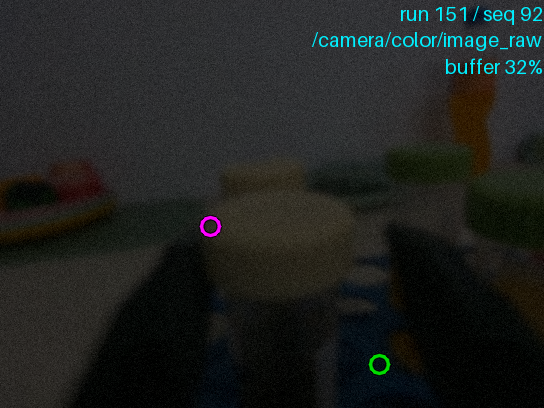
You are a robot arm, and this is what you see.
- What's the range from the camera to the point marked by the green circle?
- Its depth is about 0.123 metres.
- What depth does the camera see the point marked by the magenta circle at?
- The camera is 0.082 metres from the point marked by the magenta circle.
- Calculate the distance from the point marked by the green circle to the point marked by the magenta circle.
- 0.087 metres
